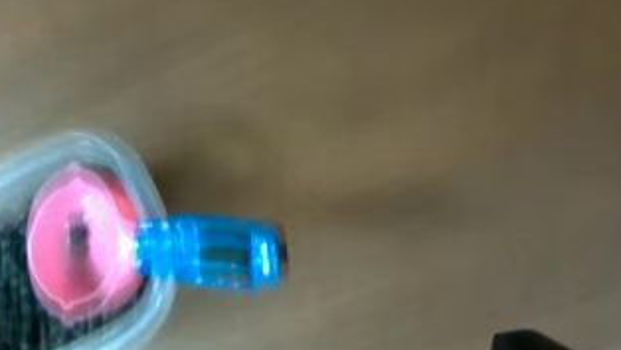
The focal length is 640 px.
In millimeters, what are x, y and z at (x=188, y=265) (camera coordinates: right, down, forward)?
(-60, 44, 311)

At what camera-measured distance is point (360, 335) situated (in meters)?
0.370

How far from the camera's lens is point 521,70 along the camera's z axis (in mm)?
368

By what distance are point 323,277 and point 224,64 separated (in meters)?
0.142

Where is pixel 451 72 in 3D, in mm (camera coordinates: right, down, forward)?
(77, -58, 375)

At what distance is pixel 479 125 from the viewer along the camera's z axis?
1.212 feet

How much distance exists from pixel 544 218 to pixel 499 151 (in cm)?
4.1

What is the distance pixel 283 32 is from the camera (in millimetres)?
393

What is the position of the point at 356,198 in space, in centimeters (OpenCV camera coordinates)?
(2.4, 1.3, 37.7)

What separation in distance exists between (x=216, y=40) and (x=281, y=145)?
0.081m

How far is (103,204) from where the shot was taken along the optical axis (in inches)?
13.45

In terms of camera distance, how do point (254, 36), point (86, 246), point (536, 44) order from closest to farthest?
point (86, 246), point (536, 44), point (254, 36)

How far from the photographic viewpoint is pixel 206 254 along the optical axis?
0.308m

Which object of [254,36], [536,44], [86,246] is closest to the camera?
[86,246]

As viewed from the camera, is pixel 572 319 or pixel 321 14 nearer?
pixel 572 319

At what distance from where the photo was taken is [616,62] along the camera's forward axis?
36.1cm

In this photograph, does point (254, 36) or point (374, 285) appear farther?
point (254, 36)

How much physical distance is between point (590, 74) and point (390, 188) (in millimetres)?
118

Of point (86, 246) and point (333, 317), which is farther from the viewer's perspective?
point (333, 317)

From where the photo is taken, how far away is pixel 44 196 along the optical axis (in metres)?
0.349

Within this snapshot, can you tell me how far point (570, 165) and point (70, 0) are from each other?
327mm

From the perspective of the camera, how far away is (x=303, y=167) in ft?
1.258

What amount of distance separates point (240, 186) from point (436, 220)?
112 mm
